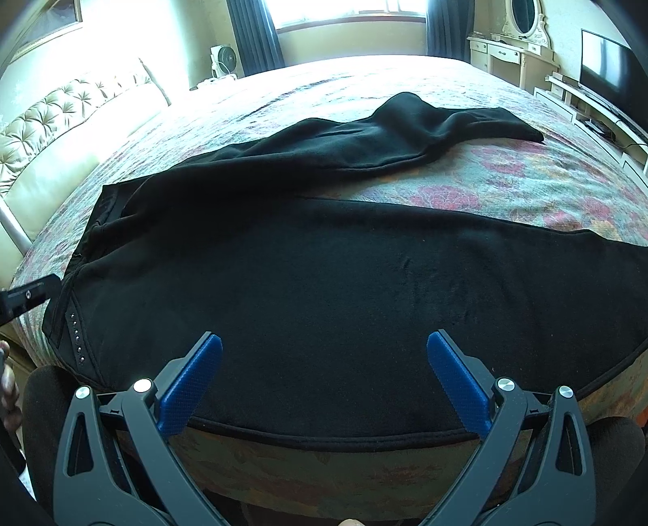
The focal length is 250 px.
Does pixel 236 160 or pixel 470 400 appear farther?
pixel 236 160

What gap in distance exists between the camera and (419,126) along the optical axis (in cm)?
28.1

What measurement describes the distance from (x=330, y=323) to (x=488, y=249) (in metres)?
0.14

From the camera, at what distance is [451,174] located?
241 mm

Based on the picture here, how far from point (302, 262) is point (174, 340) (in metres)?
0.12

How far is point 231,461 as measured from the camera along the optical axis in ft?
0.34

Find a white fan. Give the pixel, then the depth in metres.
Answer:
(222, 58), 1.739 metres

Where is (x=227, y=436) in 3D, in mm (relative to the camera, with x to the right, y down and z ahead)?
(-58, 104, 113)

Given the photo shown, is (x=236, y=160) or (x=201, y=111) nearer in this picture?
(x=236, y=160)

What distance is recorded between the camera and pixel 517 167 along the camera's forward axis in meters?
0.24

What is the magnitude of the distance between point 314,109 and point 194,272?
0.37 meters

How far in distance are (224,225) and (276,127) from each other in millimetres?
241

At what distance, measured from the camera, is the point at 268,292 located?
0.575 feet

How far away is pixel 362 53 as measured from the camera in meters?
2.09

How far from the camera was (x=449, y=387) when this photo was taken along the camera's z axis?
0.08 meters

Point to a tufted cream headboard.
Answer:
[60,113]

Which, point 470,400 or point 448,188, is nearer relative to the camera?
point 470,400

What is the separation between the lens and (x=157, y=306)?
179 millimetres

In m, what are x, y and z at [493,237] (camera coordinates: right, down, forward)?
(0.143, -0.021, 0.177)
